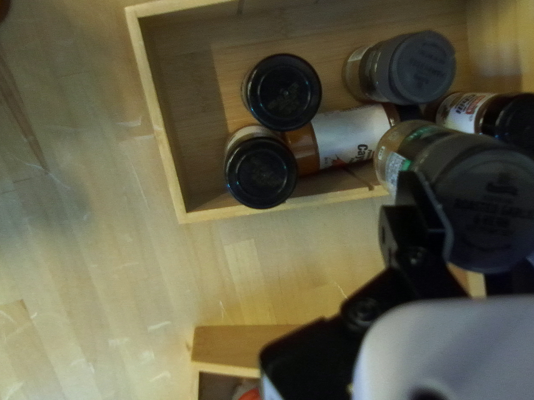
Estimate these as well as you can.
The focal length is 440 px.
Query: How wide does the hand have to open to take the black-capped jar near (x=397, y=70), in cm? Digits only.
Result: 4.1
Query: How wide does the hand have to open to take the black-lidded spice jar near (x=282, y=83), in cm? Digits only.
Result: 4.4
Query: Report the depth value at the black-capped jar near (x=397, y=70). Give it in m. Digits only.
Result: 0.261
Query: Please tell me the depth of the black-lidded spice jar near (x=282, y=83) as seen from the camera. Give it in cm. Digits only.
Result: 25.4
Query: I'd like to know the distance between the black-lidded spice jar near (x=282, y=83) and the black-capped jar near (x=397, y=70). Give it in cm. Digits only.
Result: 6.8
